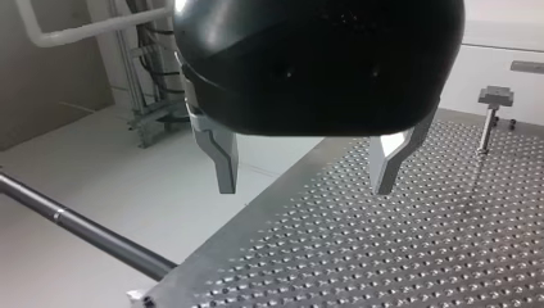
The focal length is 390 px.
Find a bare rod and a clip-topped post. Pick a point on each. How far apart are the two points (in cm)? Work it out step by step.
Bare rod: at (82, 225), depth: about 56.9 cm
Clip-topped post: at (494, 108), depth: about 59.6 cm
Offset in the image plane: about 63.8 cm
Depth offset = 59.6 - 56.9 = 2.7 cm
Distance = sqrt(offset in the image plane^2 + depth offset^2) = sqrt(63.8^2 + 2.7^2) = 63.9 cm
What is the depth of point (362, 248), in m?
0.470
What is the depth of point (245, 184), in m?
1.860
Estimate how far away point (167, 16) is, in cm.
206.7
